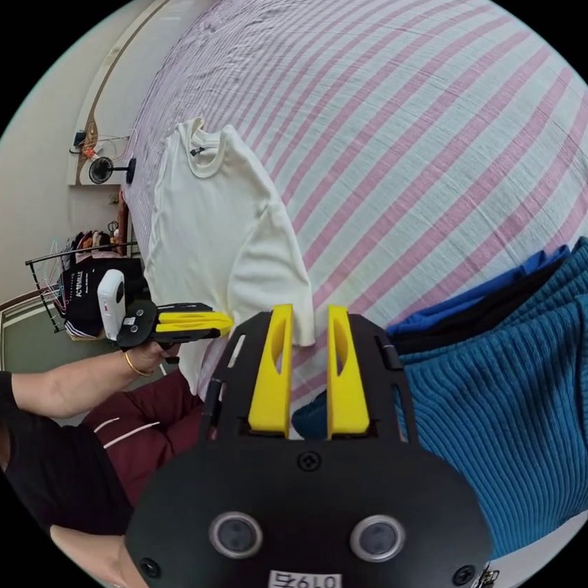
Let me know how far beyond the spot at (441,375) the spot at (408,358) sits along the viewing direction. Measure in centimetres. 3.2cm
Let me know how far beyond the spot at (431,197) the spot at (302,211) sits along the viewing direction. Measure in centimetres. 8.3cm
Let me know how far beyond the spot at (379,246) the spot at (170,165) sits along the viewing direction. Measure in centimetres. 27.5cm
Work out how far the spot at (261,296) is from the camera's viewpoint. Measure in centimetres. 25.5cm
